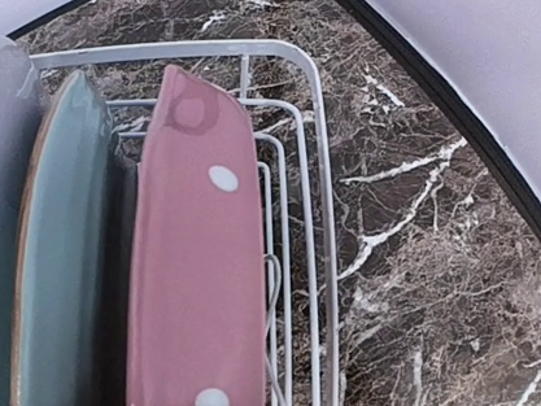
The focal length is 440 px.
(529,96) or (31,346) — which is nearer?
(31,346)

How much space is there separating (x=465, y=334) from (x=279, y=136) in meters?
0.190

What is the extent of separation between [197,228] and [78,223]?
0.027 metres

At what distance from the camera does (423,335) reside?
0.273m

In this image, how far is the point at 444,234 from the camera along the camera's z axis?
30.3cm

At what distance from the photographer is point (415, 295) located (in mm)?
284

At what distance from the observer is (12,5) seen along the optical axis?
0.346 m

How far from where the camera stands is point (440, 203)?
0.312 meters

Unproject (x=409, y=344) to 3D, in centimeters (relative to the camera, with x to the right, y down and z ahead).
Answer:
(9.2, 8.9, 27.0)

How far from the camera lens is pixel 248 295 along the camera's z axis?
0.085 metres

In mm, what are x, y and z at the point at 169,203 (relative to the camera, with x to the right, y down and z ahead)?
(-20, 0, 88)

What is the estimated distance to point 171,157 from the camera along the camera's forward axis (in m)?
0.093

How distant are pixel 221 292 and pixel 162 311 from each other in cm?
1.2

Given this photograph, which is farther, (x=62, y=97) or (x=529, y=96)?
(x=529, y=96)

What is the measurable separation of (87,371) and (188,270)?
3.2 cm

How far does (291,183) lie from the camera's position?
1.007 feet

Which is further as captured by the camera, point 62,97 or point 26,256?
point 62,97
